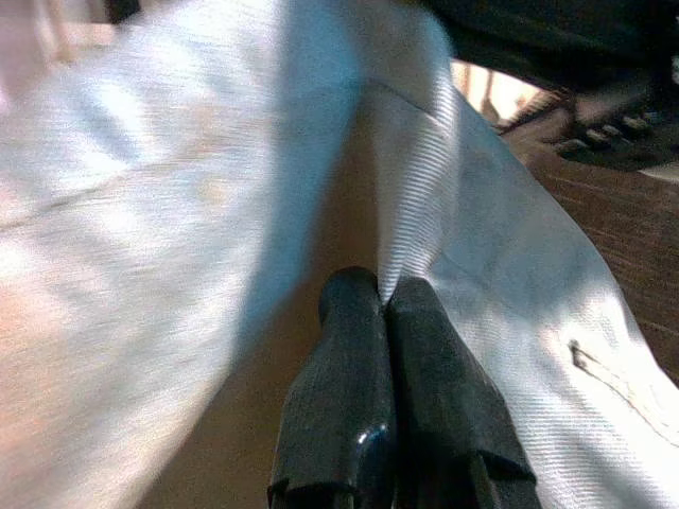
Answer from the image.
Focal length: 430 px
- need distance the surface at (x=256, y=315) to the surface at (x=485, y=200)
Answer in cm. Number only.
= 6.4
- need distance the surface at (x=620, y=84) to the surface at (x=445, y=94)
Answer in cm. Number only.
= 4.2
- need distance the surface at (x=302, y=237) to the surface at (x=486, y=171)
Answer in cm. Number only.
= 5.1
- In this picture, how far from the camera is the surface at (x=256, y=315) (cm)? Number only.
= 9.5
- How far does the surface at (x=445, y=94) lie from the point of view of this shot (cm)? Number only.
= 9.4
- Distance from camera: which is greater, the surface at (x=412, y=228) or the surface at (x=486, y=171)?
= surface at (x=486, y=171)
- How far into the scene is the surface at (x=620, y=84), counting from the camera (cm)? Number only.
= 9.8
